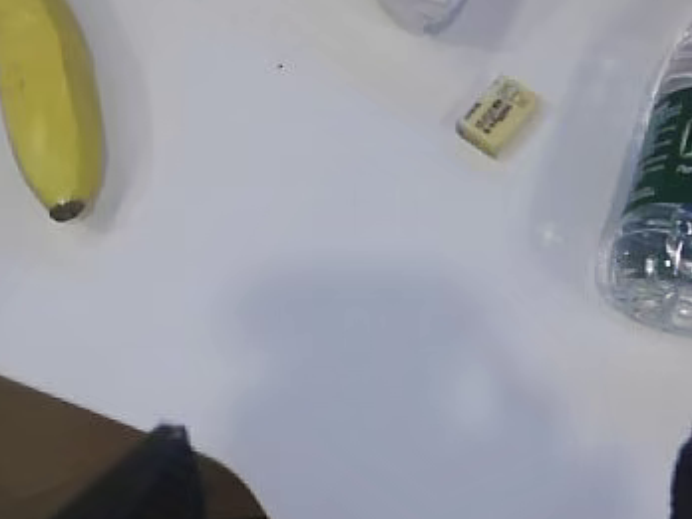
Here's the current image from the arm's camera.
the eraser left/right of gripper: Right
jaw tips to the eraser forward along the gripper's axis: 30 cm
